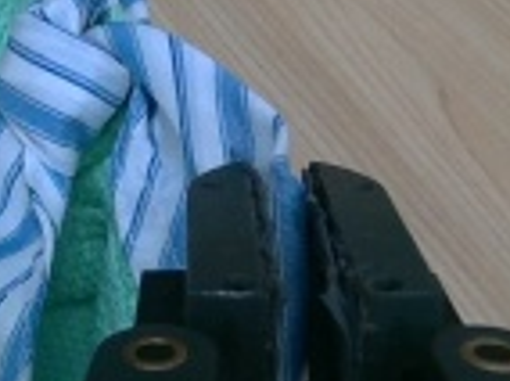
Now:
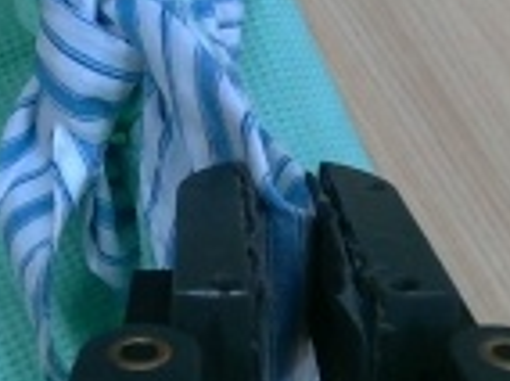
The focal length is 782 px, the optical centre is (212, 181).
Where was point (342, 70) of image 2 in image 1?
hidden
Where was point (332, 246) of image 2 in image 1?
on the gripper
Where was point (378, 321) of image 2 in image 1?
on the gripper
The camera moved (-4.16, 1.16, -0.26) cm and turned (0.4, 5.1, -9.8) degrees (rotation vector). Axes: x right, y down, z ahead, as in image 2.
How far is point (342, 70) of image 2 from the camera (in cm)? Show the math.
In image 1: hidden, so can't triangulate
Depth: about 21.4 cm
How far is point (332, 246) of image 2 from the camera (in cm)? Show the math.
In image 1: it moves with the camera, so can't triangulate
Depth: about 8.9 cm
